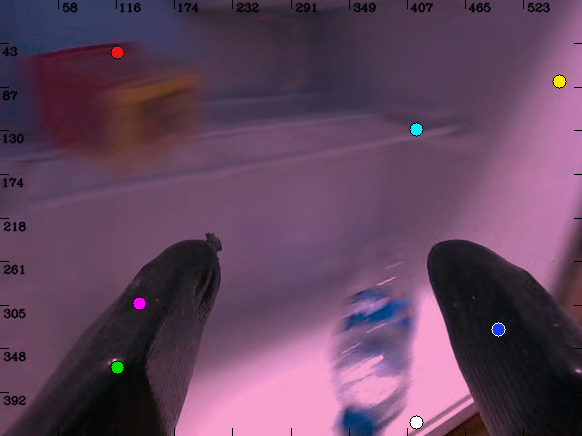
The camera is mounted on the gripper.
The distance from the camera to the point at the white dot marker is 25cm.
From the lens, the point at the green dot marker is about 6cm away.
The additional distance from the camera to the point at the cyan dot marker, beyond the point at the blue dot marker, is 26cm.
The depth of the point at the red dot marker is 24cm.
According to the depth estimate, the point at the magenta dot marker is 7cm from the camera.
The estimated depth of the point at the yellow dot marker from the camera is 23cm.
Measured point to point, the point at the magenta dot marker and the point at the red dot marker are 23cm apart.
